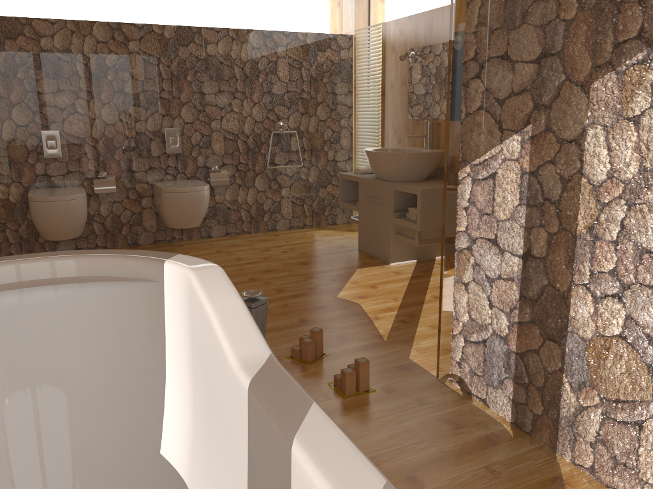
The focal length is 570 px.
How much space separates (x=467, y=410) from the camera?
2.03 m

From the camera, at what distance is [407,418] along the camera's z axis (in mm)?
1977

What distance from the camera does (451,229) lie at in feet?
6.80

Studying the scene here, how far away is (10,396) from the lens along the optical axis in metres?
1.42

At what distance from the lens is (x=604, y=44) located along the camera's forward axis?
4.69 ft

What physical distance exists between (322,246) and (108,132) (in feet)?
6.11

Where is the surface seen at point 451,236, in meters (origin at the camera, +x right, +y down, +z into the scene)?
(0.46, -0.03, 2.08)

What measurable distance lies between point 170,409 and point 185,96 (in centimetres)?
355

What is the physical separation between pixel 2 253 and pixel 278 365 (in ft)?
12.8

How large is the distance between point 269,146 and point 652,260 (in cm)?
374

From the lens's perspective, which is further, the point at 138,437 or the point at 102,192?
the point at 102,192

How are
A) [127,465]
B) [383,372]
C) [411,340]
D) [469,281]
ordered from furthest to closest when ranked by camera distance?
1. [411,340]
2. [383,372]
3. [469,281]
4. [127,465]

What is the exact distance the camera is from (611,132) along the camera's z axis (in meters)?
1.44

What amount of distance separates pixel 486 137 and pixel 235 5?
132 inches

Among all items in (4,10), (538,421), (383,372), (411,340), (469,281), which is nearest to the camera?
(538,421)

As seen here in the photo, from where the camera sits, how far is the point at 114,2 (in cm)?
416

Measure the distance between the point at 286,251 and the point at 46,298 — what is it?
9.68ft

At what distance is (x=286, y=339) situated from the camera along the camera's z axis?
2.67m

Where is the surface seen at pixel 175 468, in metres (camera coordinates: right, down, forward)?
(-0.37, 0.55, 1.39)

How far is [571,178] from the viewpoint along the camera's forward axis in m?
1.57

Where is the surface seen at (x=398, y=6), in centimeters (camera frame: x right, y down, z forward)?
(59, -196, 465)

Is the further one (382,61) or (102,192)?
(382,61)
